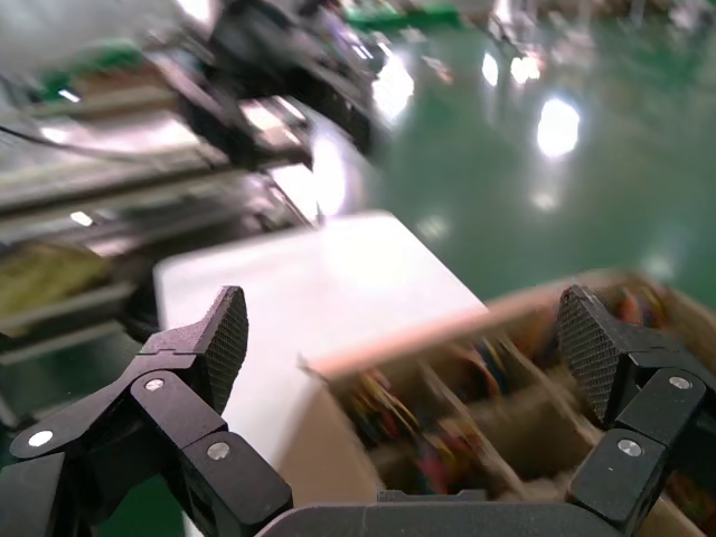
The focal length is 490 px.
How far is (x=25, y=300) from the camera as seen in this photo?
1.406 meters

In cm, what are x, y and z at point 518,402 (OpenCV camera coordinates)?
(14.4, 12.0, 43.2)

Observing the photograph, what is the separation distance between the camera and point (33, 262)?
4.804 ft

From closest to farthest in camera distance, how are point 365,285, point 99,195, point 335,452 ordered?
point 335,452
point 365,285
point 99,195

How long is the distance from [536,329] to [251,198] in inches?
70.14

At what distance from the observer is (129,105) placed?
168.2 cm

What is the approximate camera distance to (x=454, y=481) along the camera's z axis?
1.244 ft

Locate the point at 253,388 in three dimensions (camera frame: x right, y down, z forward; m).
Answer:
(-0.165, 0.190, 0.772)

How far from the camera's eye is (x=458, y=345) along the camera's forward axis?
475mm

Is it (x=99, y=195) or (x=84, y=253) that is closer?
(x=99, y=195)

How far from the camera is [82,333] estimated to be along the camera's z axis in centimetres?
143.7

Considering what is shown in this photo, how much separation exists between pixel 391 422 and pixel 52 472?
340 millimetres

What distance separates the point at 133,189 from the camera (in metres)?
1.298

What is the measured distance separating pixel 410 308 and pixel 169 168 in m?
0.808

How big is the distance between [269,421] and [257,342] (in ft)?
0.580

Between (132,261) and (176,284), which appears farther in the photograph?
(132,261)

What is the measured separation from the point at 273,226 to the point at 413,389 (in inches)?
58.19

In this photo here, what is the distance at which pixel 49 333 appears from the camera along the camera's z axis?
1402 mm

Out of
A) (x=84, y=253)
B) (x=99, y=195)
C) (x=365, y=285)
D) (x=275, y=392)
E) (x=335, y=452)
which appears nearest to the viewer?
(x=335, y=452)

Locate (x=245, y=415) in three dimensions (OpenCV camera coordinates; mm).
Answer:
(-166, 218, 724)

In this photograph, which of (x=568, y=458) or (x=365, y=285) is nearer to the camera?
(x=568, y=458)

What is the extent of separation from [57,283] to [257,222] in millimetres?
726

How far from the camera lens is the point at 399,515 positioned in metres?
0.066
